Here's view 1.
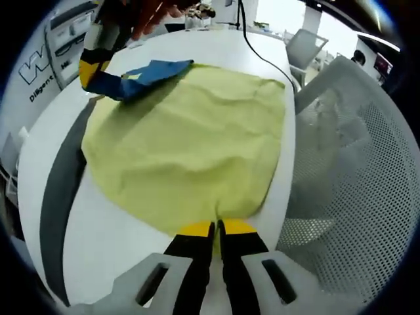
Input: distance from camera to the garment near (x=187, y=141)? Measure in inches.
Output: 6.7
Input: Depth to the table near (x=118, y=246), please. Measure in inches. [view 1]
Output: 3.8
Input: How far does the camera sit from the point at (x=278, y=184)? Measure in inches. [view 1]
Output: 5.7
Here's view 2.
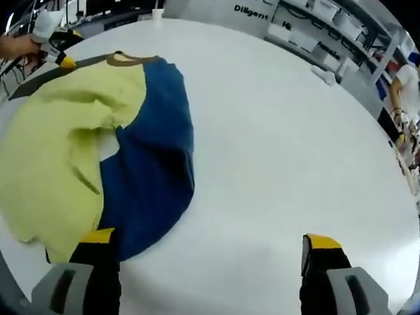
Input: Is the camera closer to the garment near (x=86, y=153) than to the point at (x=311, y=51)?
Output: Yes.
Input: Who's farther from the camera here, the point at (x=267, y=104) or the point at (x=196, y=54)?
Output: point at (x=196, y=54)
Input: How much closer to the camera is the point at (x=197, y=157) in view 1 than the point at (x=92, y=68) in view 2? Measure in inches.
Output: 2.9
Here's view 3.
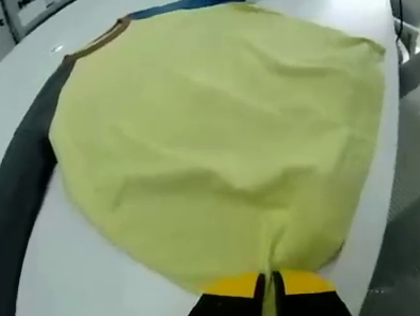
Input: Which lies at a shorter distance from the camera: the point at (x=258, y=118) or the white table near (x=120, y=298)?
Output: white table near (x=120, y=298)
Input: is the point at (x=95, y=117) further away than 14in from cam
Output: No.
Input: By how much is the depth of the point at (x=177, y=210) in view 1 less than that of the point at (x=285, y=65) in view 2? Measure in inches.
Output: 13.2
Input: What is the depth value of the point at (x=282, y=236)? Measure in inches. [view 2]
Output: 5.2
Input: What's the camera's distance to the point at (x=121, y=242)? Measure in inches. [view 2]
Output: 3.9
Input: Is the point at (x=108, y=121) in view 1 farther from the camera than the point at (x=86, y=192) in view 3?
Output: Yes.
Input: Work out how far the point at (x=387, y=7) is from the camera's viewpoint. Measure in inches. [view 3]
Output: 14.9
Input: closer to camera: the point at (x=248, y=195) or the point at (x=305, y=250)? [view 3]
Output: point at (x=305, y=250)
